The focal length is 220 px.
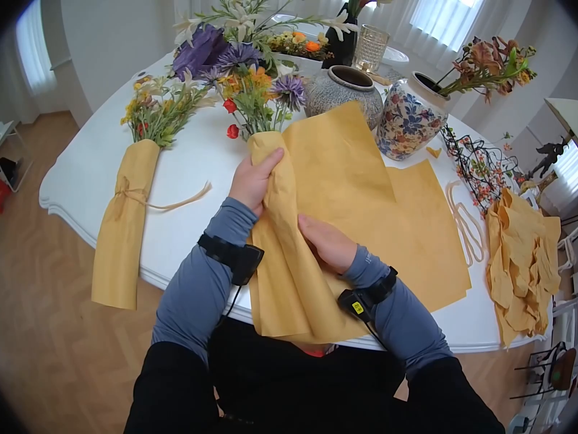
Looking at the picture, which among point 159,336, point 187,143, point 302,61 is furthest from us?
point 302,61

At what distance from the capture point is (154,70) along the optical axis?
0.70m

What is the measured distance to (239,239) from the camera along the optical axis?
14.20 inches

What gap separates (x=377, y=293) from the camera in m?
0.34

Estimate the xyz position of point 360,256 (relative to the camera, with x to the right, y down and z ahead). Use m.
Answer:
(0.114, 0.063, 0.341)

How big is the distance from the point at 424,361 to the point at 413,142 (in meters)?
0.51

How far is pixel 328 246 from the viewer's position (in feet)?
1.11

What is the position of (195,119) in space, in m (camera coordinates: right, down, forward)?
(-0.283, -0.292, 0.580)

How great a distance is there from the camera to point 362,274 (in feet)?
1.11

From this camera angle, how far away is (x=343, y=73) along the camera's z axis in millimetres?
443

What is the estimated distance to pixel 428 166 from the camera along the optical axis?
1.773ft

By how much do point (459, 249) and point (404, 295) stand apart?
0.27 meters

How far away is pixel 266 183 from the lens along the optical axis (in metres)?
0.38

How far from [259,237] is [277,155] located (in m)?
0.15

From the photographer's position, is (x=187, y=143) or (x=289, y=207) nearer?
(x=289, y=207)

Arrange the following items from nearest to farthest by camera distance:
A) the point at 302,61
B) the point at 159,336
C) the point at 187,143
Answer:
the point at 159,336, the point at 187,143, the point at 302,61

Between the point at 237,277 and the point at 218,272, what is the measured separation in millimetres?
34

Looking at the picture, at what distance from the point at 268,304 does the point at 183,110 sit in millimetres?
573

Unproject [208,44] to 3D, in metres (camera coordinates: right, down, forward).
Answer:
(-0.317, -0.665, 0.624)

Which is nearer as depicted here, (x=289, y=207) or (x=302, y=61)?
(x=289, y=207)

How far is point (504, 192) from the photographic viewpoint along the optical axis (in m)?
0.55

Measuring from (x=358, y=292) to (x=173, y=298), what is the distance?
304 millimetres
